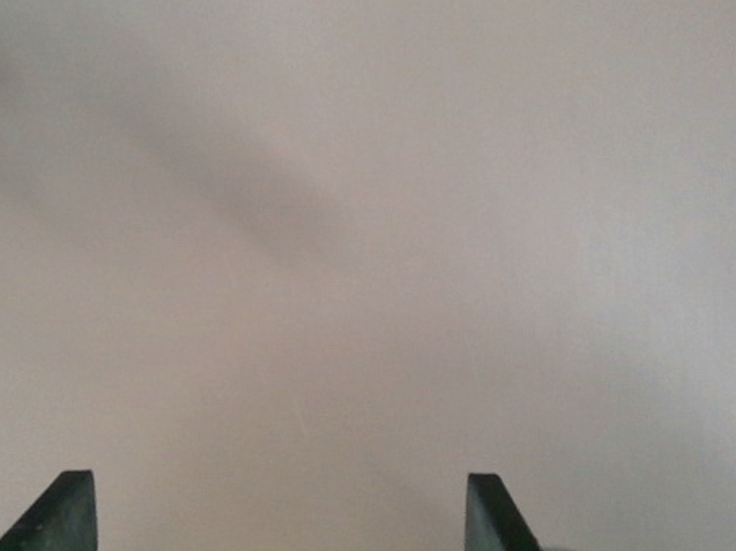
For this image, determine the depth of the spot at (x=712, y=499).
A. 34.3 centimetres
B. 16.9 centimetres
A. 34.3 centimetres
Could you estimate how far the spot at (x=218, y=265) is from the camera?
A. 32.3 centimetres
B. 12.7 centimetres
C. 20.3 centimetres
A. 32.3 centimetres
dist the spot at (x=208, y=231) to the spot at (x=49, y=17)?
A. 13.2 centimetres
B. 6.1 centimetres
A. 13.2 centimetres
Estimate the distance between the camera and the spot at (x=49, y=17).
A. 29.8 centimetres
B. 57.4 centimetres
A. 29.8 centimetres
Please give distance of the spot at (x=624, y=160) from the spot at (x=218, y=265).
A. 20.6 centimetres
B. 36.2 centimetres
A. 20.6 centimetres
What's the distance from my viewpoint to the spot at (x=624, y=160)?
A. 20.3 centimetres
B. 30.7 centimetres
B. 30.7 centimetres
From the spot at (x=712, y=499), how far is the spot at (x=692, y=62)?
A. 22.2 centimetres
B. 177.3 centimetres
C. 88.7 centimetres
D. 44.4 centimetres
A. 22.2 centimetres
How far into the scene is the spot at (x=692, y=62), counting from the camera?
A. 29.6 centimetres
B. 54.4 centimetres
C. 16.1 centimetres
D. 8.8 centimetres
A. 29.6 centimetres
